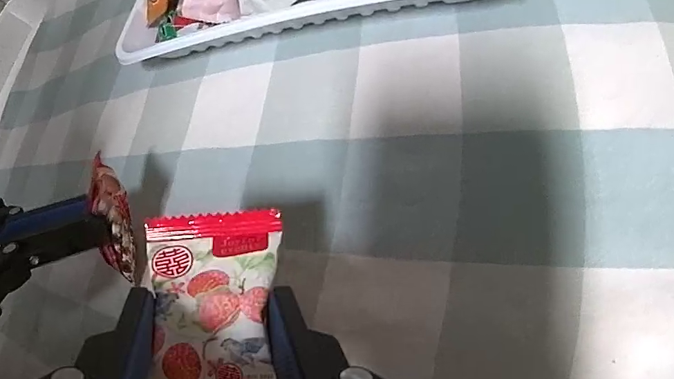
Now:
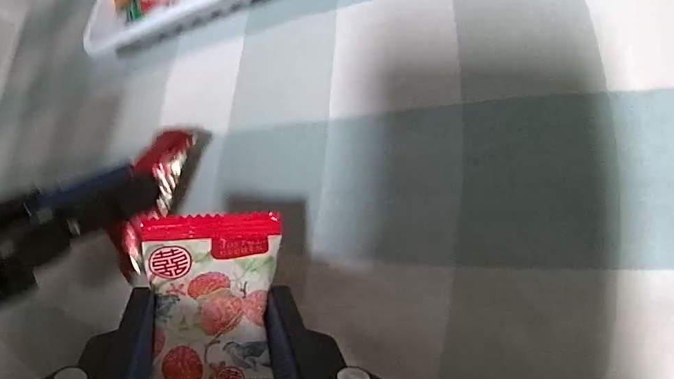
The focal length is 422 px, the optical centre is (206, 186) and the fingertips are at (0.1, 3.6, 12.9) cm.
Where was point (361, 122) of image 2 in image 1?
[376, 142]
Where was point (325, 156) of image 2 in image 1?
[344, 168]
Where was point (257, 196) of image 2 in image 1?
[277, 198]
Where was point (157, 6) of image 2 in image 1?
[192, 25]
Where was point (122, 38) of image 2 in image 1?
[154, 51]
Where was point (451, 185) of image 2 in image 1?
[451, 196]
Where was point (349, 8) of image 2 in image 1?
[371, 46]
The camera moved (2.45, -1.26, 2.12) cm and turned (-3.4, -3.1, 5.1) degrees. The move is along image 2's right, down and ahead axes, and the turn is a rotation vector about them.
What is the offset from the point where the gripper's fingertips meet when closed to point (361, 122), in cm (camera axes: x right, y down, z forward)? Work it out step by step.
In image 1: (376, 142)
Lens distortion: too large to triangulate
Depth by eye ≈ 14.7 cm
Right of the camera ≈ 5.7 cm
Down from the camera ≈ -2.4 cm
From the fingertips = (right, down, depth) - fingertips = (5.7, -2.4, 14.7) - (0.1, 3.6, 12.9) = (5.6, -6.0, 1.8) cm
Would closing now pinch that exact spot? no
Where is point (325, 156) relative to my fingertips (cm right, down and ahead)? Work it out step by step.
In image 1: (344, 168)
Lens distortion: small
Corrected for the turn = (344, 168) rotated by (3.4, 3.1, -5.1) degrees = (367, 129)
Shift in x = 367 - 325 = 42 px
Pixels from centre = 367 - 206 = 161 px
Depth = (focal length * move right - pixels from centre * move ahead) / shift = (422 * 2.45 - 161 * 2.12) / 42 = (1033.9 - 341.32) / 42 = 692.58 / 42 = 16.5 cm
Right of the camera ≈ 4.8 cm
Down from the camera ≈ -1.2 cm
From the fingertips = (right, down, depth) - fingertips = (4.8, -1.2, 16.5) - (0.1, 3.6, 12.9) = (4.7, -4.8, 3.6) cm
Would closing now pinch that exact spot? no
